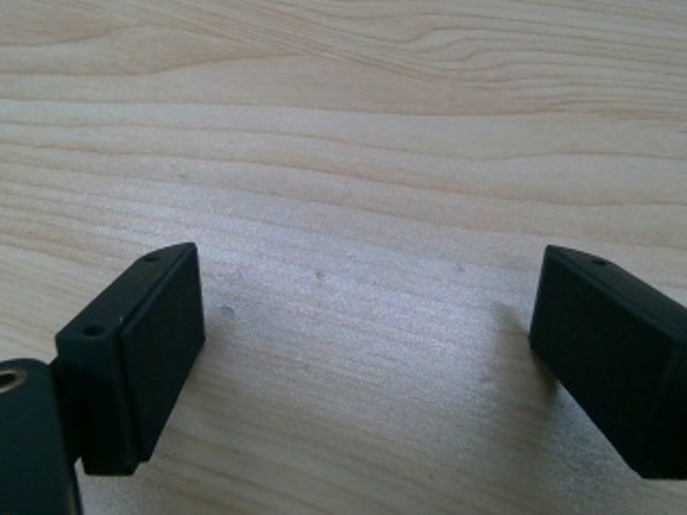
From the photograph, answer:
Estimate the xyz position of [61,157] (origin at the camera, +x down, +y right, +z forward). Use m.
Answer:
(-0.028, -0.078, 0.126)

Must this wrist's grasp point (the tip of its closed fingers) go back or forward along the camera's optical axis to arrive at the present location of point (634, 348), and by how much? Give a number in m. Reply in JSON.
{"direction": "back", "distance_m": 0.044}

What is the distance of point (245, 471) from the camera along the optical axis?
0.315 ft

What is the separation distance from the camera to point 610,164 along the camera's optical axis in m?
0.133

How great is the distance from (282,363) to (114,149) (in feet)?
0.252

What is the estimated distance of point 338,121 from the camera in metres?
0.135

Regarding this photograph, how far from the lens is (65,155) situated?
0.126 meters

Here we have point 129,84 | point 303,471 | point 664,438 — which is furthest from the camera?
point 129,84

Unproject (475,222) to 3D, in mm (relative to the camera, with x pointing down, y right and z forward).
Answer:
(-9, 34, 123)

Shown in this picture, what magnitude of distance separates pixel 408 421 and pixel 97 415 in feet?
0.207

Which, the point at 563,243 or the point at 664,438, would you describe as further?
the point at 563,243

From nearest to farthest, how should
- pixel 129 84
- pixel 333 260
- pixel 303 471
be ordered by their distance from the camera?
1. pixel 303 471
2. pixel 333 260
3. pixel 129 84

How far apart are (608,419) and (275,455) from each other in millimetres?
63

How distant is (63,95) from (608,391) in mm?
154

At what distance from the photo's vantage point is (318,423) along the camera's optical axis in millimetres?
100

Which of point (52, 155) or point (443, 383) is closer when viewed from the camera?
point (443, 383)

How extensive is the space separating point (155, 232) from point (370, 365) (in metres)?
0.063

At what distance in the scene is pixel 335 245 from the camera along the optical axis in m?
0.118

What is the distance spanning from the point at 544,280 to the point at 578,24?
0.112m

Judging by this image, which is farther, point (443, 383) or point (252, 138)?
point (252, 138)

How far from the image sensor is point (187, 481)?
0.095m

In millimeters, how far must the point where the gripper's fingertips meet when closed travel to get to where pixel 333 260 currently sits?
11

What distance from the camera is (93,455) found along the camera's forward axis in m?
0.064

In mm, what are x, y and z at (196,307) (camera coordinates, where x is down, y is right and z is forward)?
(10, -28, 88)

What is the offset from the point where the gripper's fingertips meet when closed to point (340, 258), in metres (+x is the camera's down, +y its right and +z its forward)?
(-0.006, -0.006, 0.004)

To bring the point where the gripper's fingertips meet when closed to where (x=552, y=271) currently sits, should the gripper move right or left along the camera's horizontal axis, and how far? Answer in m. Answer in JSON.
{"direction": "right", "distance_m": 0.033}

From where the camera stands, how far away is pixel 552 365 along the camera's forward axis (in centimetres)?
9.0
